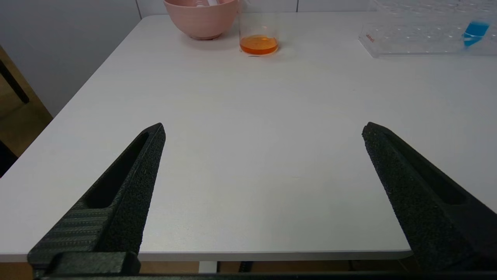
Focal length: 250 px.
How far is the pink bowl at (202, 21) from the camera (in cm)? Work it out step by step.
Actual span ≈ 12.0 cm
Opposite edges: (171, 19), (234, 19)
Apparent span = 234 - 171 = 63 px
Distance = focal length * actual span / apparent span = 250 * 12.0 / 63 = 47.6 cm
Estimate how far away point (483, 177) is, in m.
0.258
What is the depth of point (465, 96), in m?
0.353
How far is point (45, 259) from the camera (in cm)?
5.9
